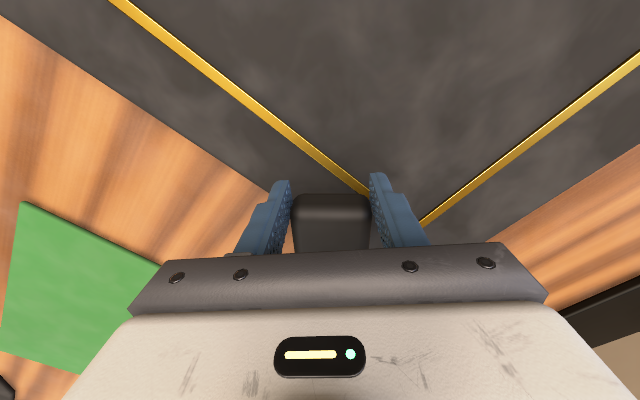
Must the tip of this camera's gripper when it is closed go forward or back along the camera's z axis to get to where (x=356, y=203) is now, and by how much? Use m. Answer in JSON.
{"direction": "back", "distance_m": 0.019}

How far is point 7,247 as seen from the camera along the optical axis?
0.254m

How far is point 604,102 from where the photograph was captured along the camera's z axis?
152 millimetres

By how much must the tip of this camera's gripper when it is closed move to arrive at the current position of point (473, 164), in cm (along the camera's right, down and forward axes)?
(10.7, -1.9, 1.3)

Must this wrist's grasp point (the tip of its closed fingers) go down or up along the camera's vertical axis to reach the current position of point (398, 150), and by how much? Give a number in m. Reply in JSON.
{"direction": "up", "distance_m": 0.028}

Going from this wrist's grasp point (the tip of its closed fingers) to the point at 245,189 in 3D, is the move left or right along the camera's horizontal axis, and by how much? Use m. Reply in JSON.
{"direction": "left", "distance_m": 0.072}

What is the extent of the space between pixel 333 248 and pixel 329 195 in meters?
0.034

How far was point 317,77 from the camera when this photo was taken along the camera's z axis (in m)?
0.150

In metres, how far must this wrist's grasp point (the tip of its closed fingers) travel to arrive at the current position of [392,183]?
0.055

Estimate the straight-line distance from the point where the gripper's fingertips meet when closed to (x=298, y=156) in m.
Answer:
0.036

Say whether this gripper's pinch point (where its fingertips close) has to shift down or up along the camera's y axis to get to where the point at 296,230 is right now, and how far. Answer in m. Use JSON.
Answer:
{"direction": "down", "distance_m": 0.026}

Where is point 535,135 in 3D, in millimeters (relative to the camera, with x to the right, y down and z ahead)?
(146, -44, 161)

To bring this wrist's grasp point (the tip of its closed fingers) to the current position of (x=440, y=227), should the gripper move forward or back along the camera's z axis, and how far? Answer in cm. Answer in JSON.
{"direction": "forward", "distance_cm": 4.3}

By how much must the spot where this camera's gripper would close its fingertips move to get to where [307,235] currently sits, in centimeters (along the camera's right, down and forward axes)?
(-1.5, 3.0, -1.4)

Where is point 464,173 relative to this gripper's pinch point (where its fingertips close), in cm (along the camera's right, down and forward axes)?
(10.2, -1.3, 1.6)

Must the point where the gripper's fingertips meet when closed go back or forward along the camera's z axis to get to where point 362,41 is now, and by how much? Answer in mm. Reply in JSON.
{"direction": "back", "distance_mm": 24}

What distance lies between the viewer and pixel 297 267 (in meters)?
0.073

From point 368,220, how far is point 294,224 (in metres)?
0.045

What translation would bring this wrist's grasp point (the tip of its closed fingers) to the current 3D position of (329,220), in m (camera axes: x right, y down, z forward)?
(-0.001, 0.020, -0.021)

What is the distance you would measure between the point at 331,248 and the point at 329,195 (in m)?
0.034
